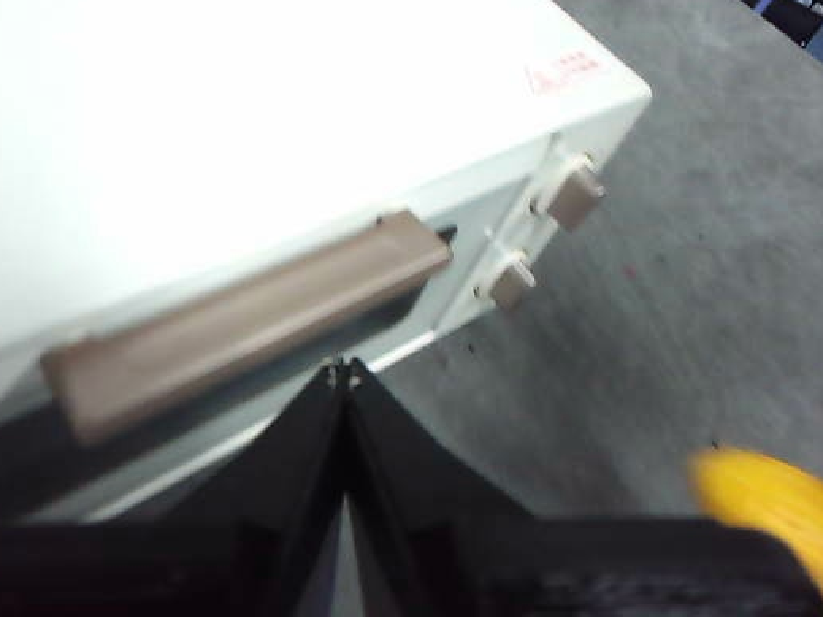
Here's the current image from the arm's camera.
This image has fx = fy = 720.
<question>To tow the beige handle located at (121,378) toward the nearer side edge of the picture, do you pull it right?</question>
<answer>no</answer>
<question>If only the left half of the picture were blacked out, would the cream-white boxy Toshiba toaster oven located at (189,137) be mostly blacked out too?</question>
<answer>yes</answer>
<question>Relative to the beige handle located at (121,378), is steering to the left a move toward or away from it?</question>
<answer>toward</answer>
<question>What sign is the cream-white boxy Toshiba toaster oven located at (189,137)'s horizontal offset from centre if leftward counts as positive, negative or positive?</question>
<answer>positive</answer>
